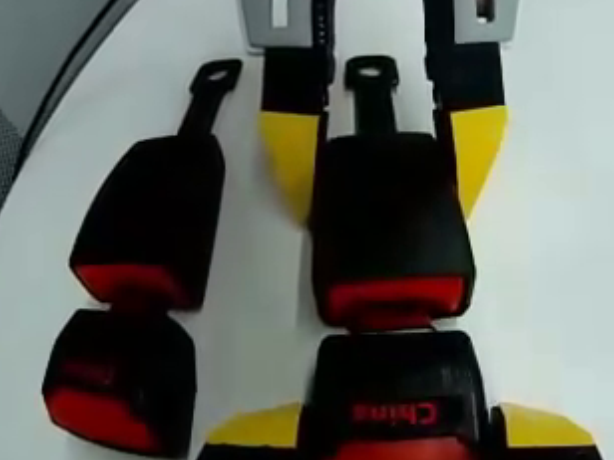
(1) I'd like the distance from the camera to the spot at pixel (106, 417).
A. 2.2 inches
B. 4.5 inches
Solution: B
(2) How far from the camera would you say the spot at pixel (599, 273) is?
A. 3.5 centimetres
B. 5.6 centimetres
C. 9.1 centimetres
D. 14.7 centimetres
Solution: D
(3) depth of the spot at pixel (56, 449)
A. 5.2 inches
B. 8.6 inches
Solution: A
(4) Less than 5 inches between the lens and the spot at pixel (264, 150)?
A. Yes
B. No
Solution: B
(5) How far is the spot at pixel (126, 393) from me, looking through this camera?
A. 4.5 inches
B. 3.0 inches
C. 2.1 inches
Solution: A
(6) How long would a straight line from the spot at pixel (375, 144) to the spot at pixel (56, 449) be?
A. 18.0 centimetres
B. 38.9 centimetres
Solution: A
